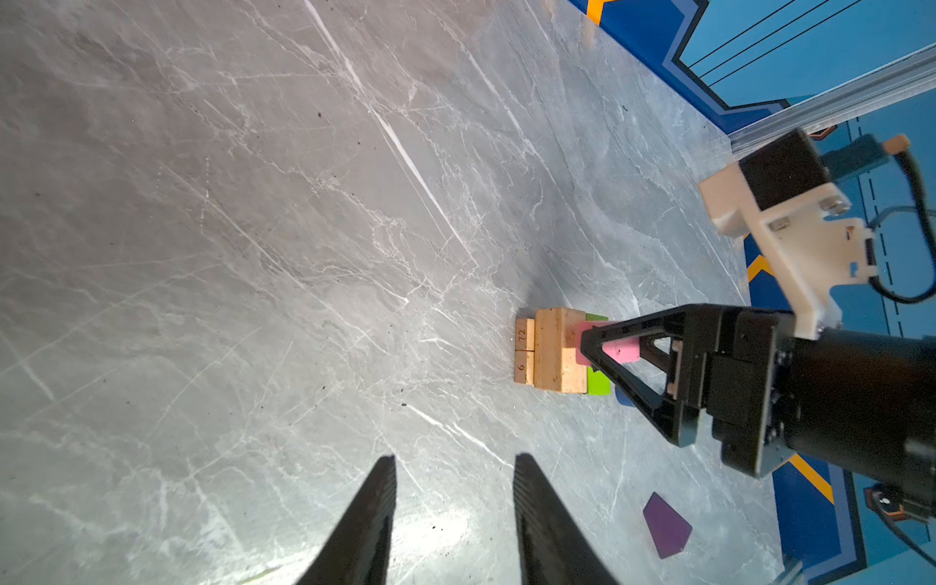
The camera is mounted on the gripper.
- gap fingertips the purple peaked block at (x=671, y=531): 37.7 centimetres
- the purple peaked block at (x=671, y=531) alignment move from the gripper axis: 22.4 centimetres right and 27.3 centimetres down
